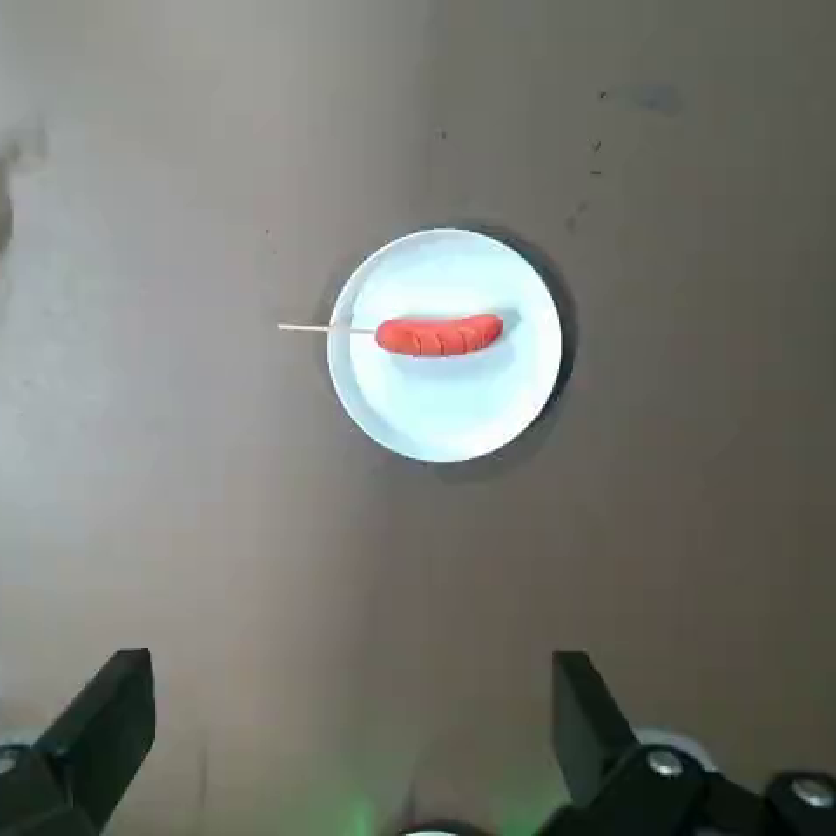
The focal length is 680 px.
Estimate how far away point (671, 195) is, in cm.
51.7
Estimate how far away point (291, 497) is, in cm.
58.4
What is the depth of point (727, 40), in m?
0.490
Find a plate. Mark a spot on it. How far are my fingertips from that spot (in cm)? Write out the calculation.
Where the fingertips would meet: pixel (357, 657), depth ≈ 15.6 cm
Plate: pixel (443, 411), depth ≈ 55.9 cm
Ahead = object depth - fingertip depth = 55.9 - 15.6 = 40.3 cm
Right of the fingertips ≈ 4.9 cm
Down from the fingertips ≈ -6.2 cm
Straight-line distance = √(ahead² + right² + down²) = √(40.3² + 4.9² + (-6.2)²) = 41.1 cm
